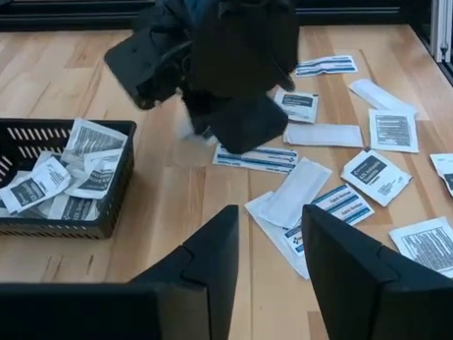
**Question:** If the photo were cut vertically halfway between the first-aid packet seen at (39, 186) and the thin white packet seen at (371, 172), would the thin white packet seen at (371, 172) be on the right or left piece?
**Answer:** Right

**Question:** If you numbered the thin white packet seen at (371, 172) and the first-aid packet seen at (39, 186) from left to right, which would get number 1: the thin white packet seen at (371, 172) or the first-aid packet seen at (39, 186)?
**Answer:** The first-aid packet

